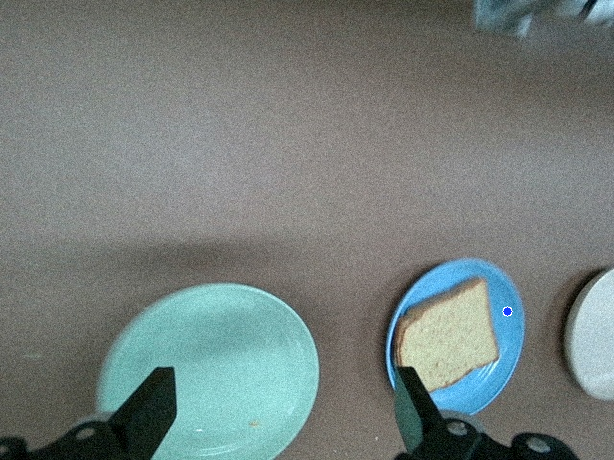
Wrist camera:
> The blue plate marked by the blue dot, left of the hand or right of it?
right
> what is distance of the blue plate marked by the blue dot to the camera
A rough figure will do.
48 centimeters
